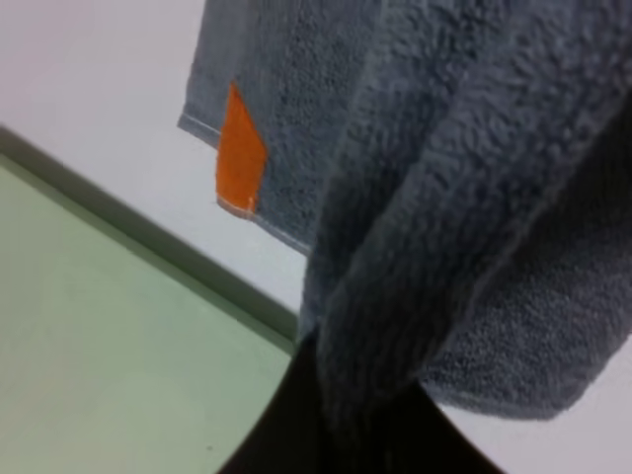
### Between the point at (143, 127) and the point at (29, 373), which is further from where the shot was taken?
point at (29, 373)

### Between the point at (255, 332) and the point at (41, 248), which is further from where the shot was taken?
point at (41, 248)

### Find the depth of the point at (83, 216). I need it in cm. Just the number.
28.3

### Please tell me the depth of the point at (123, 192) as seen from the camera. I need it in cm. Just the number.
26.7

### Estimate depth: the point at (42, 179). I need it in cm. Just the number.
28.6

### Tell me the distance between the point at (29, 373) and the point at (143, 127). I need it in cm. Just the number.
18.2

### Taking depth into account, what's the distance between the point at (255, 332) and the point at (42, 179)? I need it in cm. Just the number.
12.6

